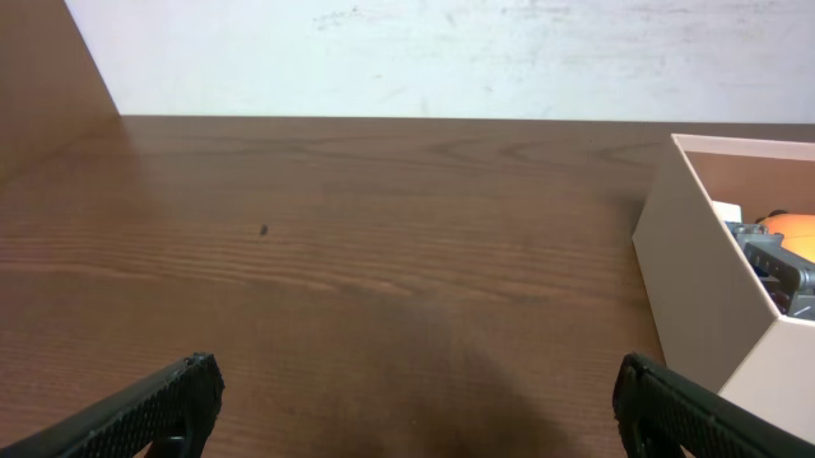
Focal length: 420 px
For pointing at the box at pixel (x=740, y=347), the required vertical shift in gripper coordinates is down.
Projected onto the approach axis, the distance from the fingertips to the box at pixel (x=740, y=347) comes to 7.4 centimetres.
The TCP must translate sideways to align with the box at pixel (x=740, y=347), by 15.2 centimetres to the right.
